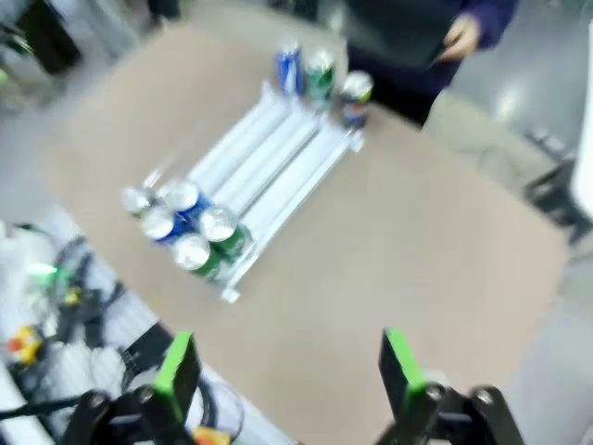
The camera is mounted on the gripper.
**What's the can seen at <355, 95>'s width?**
0.050 m

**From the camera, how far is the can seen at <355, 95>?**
0.536 m

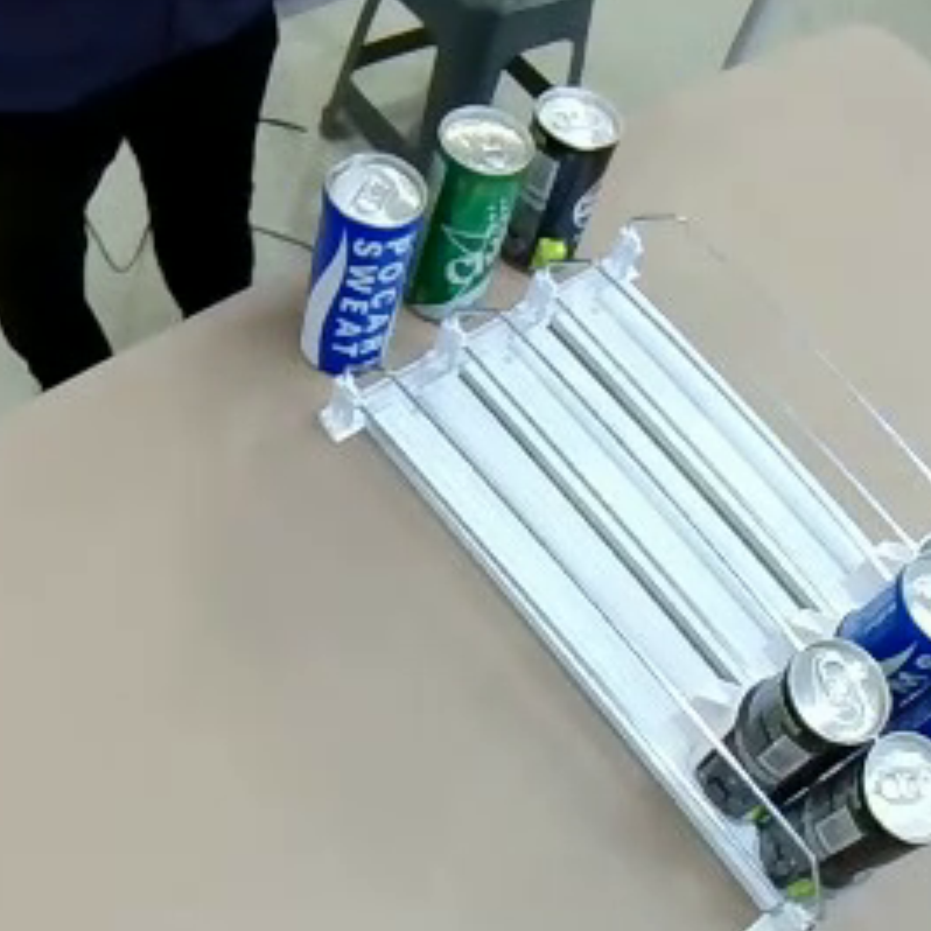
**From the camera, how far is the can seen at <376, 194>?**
0.612 m

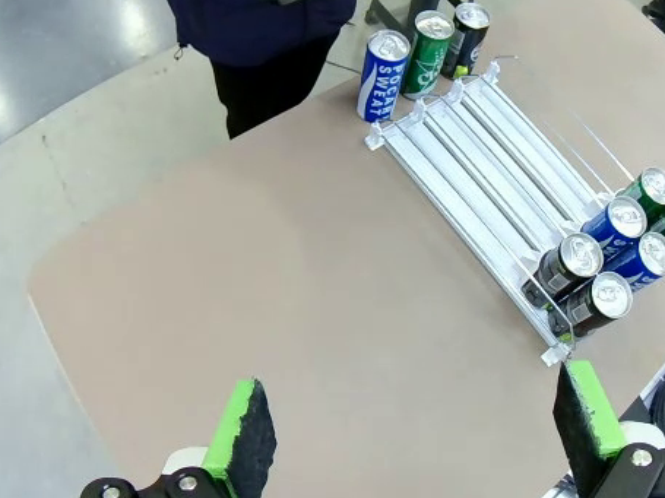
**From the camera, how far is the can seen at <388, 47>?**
0.611 m

